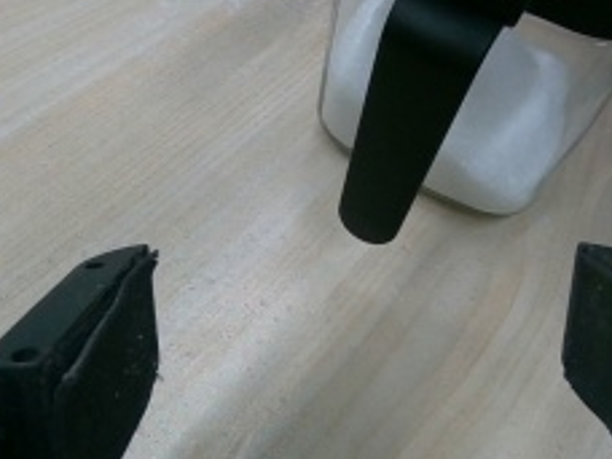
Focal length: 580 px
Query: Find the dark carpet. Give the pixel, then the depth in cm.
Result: Dark carpet not found.
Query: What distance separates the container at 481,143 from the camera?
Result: Around 15.3 cm.
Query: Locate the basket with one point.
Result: Not in view.
